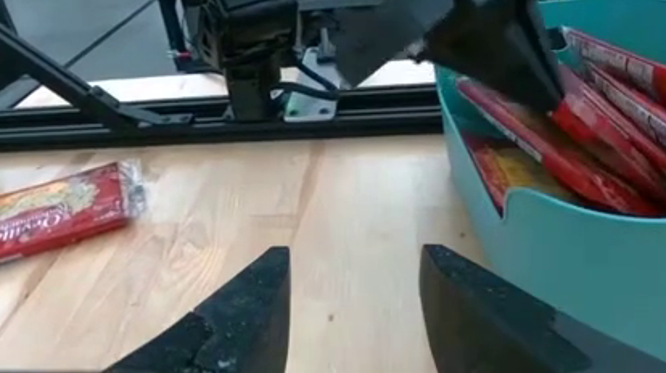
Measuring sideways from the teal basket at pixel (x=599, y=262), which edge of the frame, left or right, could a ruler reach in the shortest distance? Right
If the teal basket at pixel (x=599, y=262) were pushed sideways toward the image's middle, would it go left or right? Left
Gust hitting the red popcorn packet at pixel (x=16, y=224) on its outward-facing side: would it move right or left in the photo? Right
